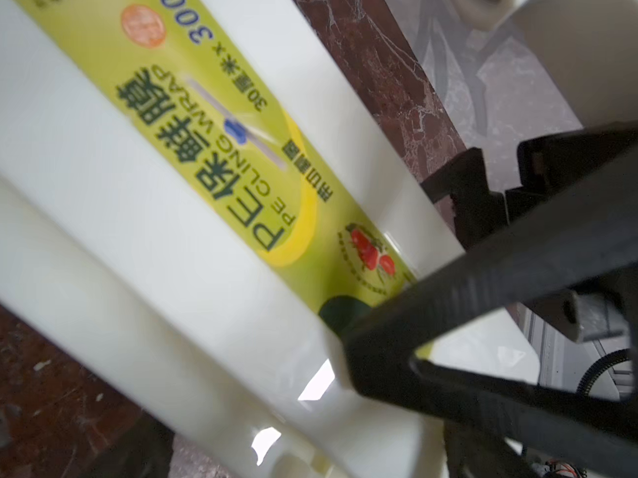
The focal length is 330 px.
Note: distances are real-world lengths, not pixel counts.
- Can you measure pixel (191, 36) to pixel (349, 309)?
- 70 mm
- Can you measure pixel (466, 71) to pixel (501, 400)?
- 425 mm
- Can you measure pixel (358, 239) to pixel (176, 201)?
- 47 mm
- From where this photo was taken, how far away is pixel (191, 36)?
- 70 mm
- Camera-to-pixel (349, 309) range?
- 85 mm
